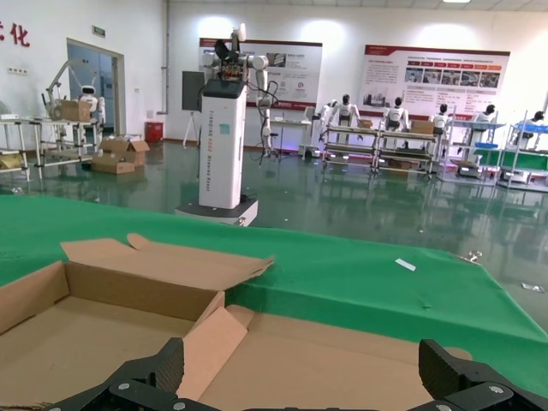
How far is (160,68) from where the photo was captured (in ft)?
22.149

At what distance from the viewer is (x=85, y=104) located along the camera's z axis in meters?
4.614

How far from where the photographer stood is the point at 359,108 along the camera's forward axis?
616.4cm

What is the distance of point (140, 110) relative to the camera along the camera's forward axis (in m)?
6.507

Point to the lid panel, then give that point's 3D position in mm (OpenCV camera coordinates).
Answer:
(360, 351), at (107, 181, 420)

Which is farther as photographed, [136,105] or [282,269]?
[136,105]

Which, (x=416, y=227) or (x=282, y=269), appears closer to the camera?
(x=282, y=269)

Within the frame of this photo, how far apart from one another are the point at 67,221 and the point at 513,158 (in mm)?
5927

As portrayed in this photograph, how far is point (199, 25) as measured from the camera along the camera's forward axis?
250.41 inches

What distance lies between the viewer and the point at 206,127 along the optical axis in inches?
98.85

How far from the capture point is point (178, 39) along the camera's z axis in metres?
6.521

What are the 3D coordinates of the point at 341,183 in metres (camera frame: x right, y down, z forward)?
(0.940, -0.343, 4.836)

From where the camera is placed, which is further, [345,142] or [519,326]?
[345,142]

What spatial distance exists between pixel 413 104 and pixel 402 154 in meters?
1.047

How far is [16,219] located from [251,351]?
0.681 meters

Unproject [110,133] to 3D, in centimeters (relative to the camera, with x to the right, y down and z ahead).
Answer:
(-301.9, -135.5, 607.1)

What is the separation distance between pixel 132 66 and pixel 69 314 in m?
6.732

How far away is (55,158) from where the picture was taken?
4778mm
